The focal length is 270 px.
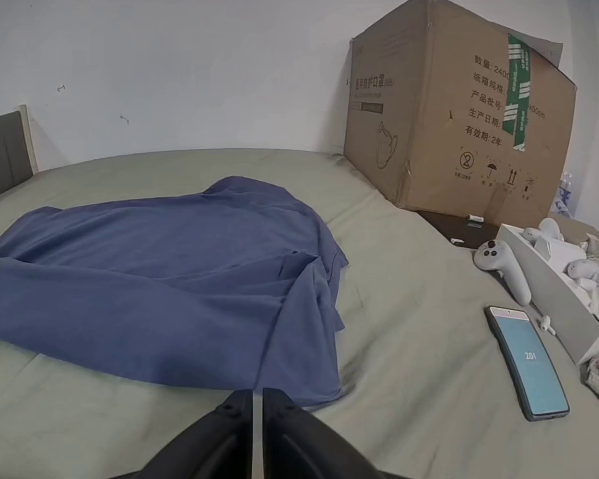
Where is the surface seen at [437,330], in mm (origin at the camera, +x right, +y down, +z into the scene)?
(152, 92, 262)

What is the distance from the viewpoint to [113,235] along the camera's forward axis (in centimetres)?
35.6

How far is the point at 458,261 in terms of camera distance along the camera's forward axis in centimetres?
40.9

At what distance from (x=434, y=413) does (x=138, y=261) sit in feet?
1.18

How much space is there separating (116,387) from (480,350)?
0.35 meters

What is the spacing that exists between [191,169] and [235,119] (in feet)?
1.39

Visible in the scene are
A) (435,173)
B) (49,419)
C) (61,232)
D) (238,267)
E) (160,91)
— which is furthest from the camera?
(160,91)

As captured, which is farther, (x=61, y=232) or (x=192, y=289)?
(x=61, y=232)

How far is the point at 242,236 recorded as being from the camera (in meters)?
0.38

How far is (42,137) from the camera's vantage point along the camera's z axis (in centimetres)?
88.5

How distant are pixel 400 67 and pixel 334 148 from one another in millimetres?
580

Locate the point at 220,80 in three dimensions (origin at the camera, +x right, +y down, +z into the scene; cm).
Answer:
(-28.5, -64.4, 95.0)

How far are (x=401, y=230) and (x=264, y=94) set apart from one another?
82.5 cm

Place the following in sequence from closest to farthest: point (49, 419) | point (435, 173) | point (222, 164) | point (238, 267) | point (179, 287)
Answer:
point (49, 419)
point (179, 287)
point (238, 267)
point (435, 173)
point (222, 164)

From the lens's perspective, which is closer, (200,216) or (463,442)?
(463,442)

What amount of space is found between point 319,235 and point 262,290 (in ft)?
0.51

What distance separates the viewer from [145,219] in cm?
40.4

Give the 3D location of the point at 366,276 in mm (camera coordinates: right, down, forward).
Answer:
(85, 44, 336)

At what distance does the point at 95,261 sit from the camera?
11.55 inches

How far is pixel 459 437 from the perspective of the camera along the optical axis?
6.10 inches

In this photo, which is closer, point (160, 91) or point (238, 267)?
point (238, 267)

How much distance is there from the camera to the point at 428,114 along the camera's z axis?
50.5cm

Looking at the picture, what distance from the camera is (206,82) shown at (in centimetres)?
94.4
